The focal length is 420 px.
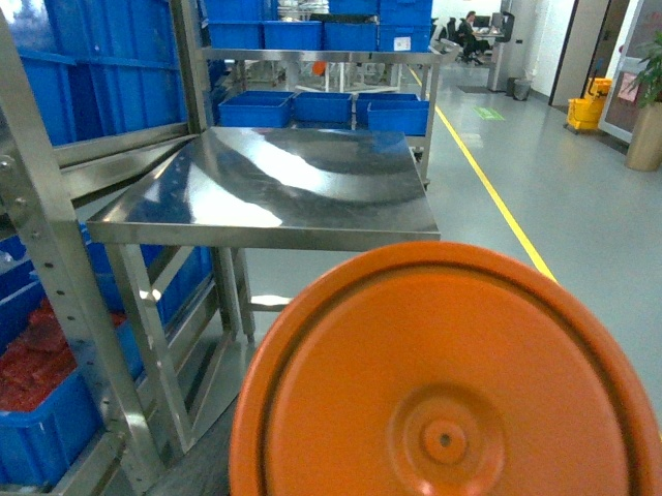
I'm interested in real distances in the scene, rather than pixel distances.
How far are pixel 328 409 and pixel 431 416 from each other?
22 millimetres

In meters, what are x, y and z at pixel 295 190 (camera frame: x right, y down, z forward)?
(-0.081, -0.126, 0.779)

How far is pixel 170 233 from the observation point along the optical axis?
644 millimetres

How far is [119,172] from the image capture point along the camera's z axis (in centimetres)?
76.1

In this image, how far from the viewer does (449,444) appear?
0.267 ft

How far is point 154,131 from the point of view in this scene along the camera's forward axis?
97.1 cm

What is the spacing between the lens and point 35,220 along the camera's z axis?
559 mm

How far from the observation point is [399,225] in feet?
2.143

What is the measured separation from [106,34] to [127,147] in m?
0.224

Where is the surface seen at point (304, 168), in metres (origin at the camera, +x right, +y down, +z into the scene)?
(-0.072, -0.190, 0.887)

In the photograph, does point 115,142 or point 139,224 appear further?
point 115,142

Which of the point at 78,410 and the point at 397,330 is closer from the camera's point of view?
the point at 397,330

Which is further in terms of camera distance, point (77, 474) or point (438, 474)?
point (77, 474)

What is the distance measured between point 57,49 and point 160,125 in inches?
10.90

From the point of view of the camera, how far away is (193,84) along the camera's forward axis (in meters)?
1.074

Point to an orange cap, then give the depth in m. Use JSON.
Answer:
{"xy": [446, 382], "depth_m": 0.087}

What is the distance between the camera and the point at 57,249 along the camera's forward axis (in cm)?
58.4

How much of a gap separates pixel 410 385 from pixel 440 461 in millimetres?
15
